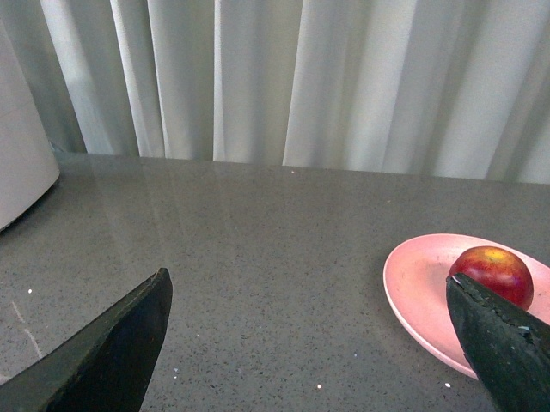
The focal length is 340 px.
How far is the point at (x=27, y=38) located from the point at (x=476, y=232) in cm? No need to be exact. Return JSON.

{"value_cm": 92}

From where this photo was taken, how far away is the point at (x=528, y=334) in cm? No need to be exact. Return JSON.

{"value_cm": 7}

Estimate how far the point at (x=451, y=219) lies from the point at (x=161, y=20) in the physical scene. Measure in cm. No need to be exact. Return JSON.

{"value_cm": 61}

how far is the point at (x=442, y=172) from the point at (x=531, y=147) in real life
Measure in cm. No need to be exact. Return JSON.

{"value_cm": 17}

